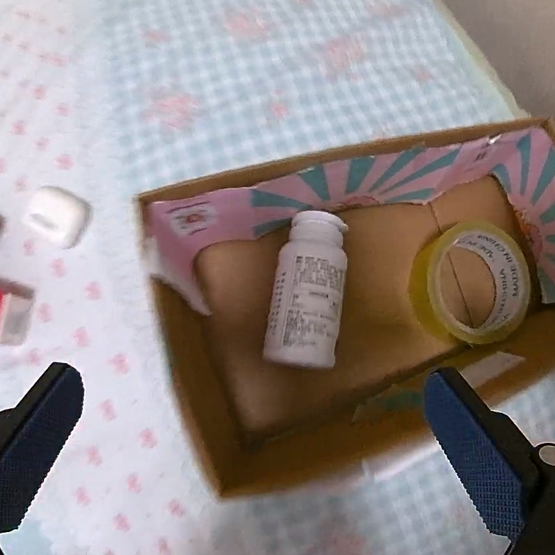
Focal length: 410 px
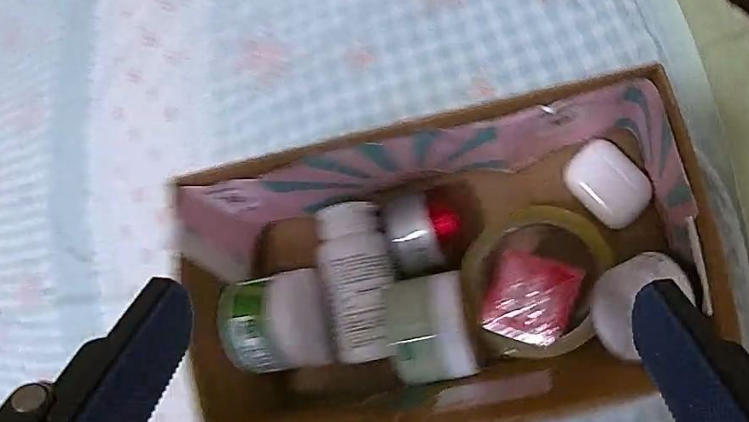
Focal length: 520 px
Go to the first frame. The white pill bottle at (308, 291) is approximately 4.6 centimetres in width.
